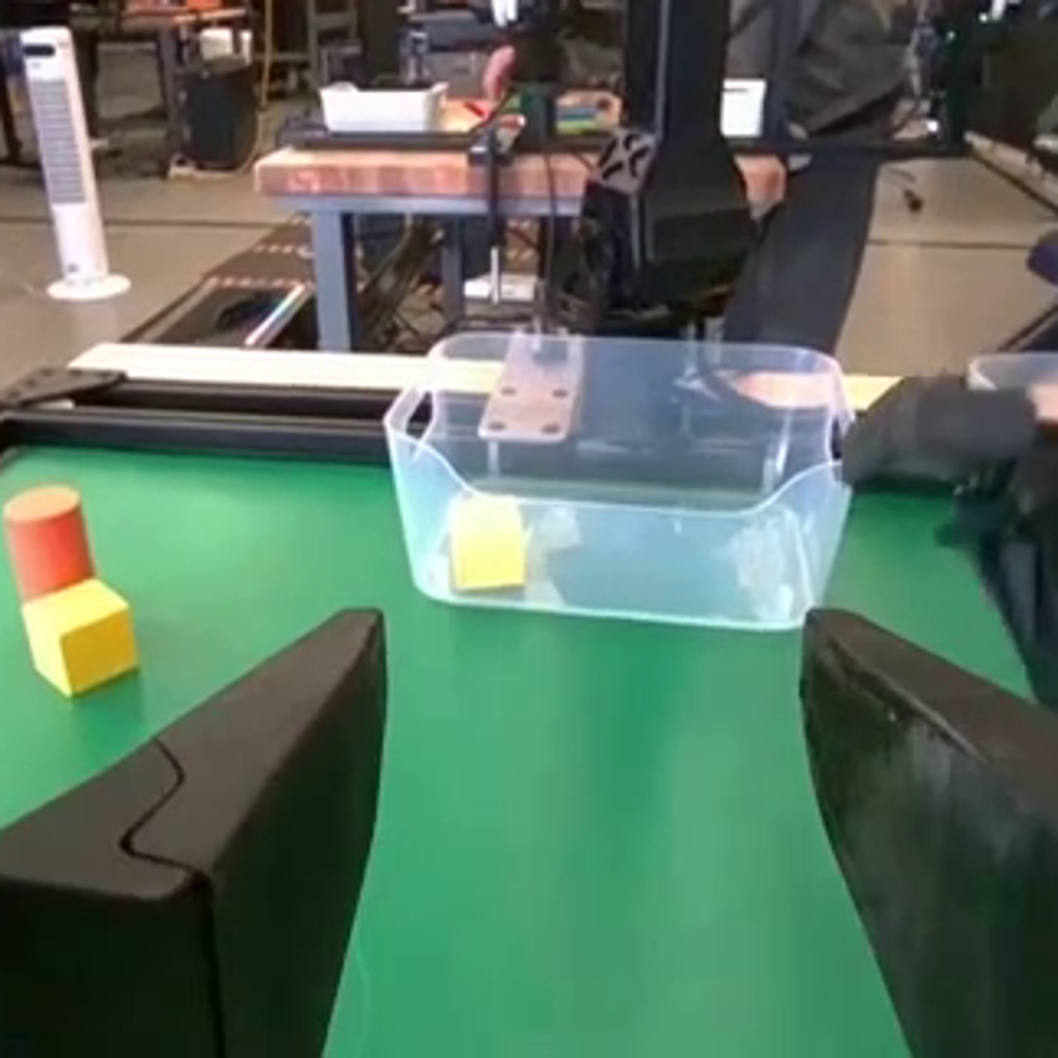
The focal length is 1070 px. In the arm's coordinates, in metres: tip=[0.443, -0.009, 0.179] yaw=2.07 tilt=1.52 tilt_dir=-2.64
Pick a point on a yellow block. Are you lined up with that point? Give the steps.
Yellow block: pixel (83, 643)
Spot straight below the gripper: below the image
Gap right in the image ≈ -0.173 m
Gap up in the image ≈ 0.250 m
Image right, in the arm's axes = (cos(yaw), sin(yaw)) = (cos(2.07), sin(2.07)) = (-0.479, 0.878)
Image up, in the arm's axes = (-sin(yaw), cos(yaw)) = (-0.878, -0.479)
Move = gap right × image right + gap up × image up = -0.173 × (-0.479, 0.878) + 0.250 × (-0.878, -0.479) = (-0.137, -0.272) m
Goal = tip + move = (0.443, -0.009) + (-0.137, -0.272) = (0.306, -0.281) m
Length of the move = √((-0.137)² + (-0.272)²) = 0.305 m
Lined up (within 0.02 m)? 0.305 ≥ 0.02, so no
